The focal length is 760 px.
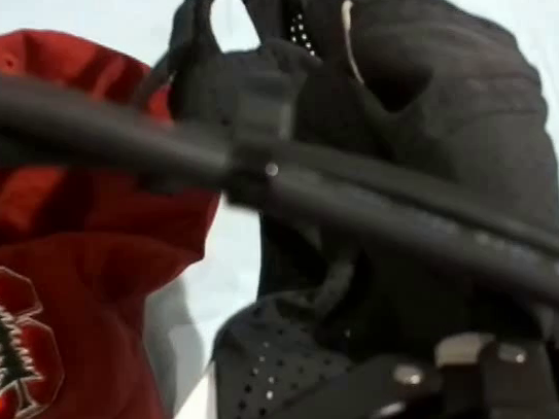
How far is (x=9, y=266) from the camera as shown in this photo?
29.3 centimetres

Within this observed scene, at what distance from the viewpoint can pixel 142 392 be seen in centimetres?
33.7

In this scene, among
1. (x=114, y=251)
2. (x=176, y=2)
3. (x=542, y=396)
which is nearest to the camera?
(x=542, y=396)

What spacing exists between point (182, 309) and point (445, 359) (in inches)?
10.76

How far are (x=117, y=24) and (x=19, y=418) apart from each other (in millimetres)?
226

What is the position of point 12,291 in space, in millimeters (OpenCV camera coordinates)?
(-96, 30, 290)

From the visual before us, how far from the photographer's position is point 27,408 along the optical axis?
0.939 feet

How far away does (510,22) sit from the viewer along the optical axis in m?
0.673

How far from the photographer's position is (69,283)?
0.306 m

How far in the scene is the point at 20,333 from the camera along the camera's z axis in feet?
0.945

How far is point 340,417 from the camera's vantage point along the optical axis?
0.353ft

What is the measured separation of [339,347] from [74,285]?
168 millimetres

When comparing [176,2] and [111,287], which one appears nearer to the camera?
[111,287]

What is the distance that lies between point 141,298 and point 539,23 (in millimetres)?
525

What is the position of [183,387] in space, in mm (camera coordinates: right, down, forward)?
(-46, 88, 376)

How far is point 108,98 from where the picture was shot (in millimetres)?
350
